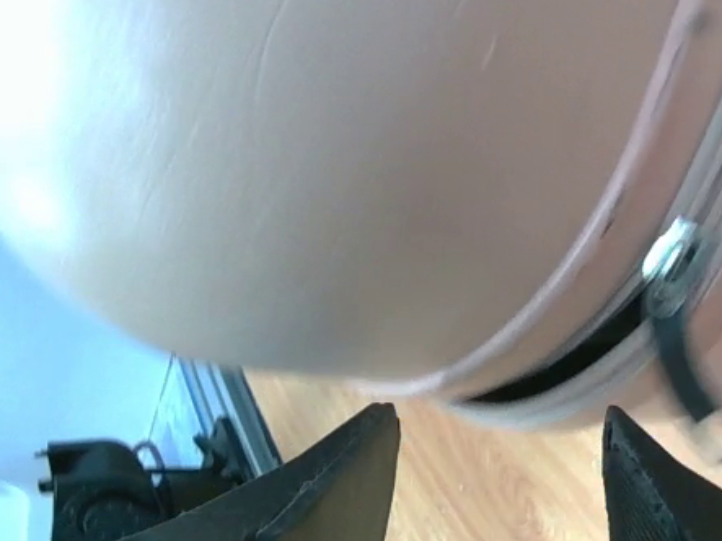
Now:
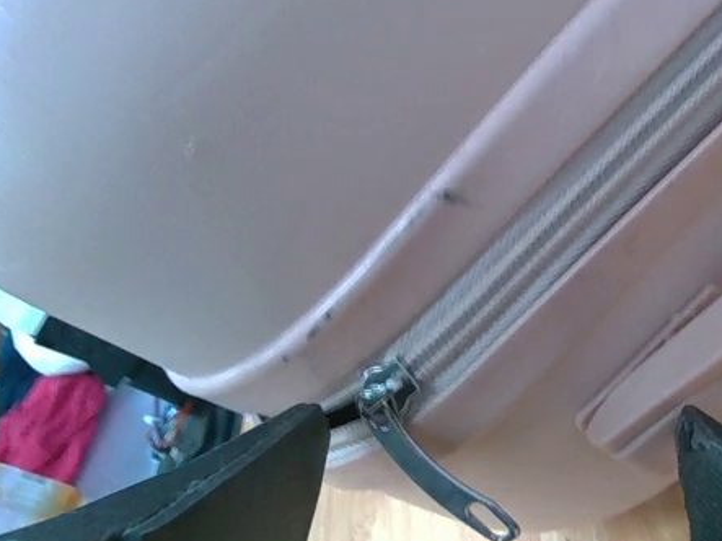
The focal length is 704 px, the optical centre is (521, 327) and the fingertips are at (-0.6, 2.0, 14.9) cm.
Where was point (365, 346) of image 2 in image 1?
[647, 221]
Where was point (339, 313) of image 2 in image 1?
[629, 192]
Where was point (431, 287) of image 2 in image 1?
[698, 127]
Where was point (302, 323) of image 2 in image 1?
[593, 222]
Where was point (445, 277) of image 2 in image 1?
[708, 111]
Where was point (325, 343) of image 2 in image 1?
[616, 233]
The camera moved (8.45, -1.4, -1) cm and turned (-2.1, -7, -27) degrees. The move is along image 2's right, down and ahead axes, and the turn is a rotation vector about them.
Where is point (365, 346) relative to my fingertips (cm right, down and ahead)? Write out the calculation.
Match in image 1: (647, 221)
Lens distortion: small
Corrected for the turn = (647, 221) rotated by (2.1, 7, 27) degrees = (778, 283)
Disparity in x = 778 − 365 = 413 px
Pixels from centre = 778 − 521 = 257 px
Depth = (focal length × move right − pixels from centre × move ahead) / disparity = (704 × 8.45 − 257 × (-1)) / 413 = (5948.8 − (-257)) / 413 = 6205.8 / 413 = 15.0 cm
Right of the camera = (x − centre x) × depth / focal length = (365 − 521) × 15.0 / 704 = -3.3 cm
Down from the camera = (y − centre y) × depth / focal length = (346 − 327) × 15.0 / 704 = 0.4 cm
From the fingertips = (right, down, depth) − fingertips = (-3.3, 0.4, 15.0) − (-0.6, 2.0, 14.9) = (-2.7, -1.6, 0.1) cm
Between the fingers? maybe
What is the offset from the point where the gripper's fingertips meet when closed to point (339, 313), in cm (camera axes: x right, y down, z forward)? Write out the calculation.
Match in image 1: (629, 192)
Lens distortion: small
Corrected for the turn = (629, 192) rotated by (2.1, 7, 27) degrees = (775, 248)
Disparity in x = 775 − 339 = 436 px
Pixels from centre = 775 − 521 = 254 px
Depth = (focal length × move right − pixels from centre × move ahead) / disparity = (704 × 8.45 − 254 × (-1)) / 436 = (5948.8 − (-254)) / 436 = 6202.8 / 436 = 14.2 cm
Right of the camera = (x − centre x) × depth / focal length = (339 − 521) × 14.2 / 704 = -3.7 cm
Down from the camera = (y − centre y) × depth / focal length = (313 − 327) × 14.2 / 704 = -0.3 cm
From the fingertips = (right, down, depth) − fingertips = (-3.7, -0.3, 14.2) − (-0.6, 2.0, 14.9) = (-3.1, -2.3, -0.7) cm
Between the fingers? no
